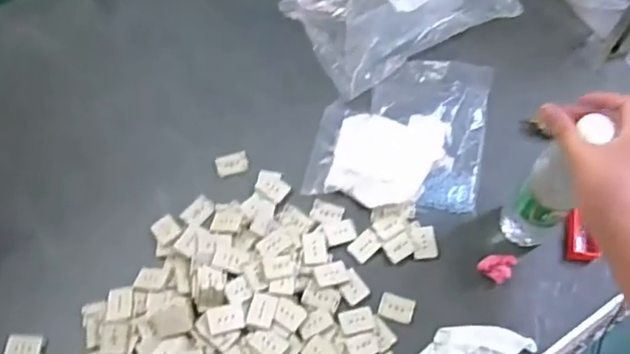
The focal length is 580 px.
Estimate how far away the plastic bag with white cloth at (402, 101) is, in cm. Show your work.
Edge pixels: (319, 122), (484, 143)
Actual span ≈ 20.9 cm
Span in the image = √((484 − 319)² + (143 − 122)²) = 166 px
Depth = focal length × actual span / span in the image = 580 × 20.9 / 166 = 73.0 cm
